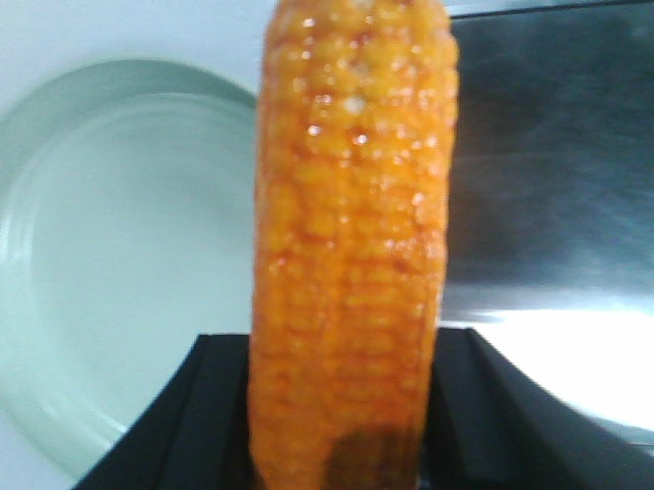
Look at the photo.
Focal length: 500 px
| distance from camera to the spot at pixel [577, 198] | 16.2 centimetres. |
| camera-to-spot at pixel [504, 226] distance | 16.8 centimetres. |
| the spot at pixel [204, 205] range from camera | 22.4 centimetres. |
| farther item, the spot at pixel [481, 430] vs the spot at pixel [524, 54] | The spot at pixel [524, 54]. |
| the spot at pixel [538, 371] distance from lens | 17.0 centimetres. |
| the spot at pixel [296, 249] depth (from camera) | 8.0 centimetres. |
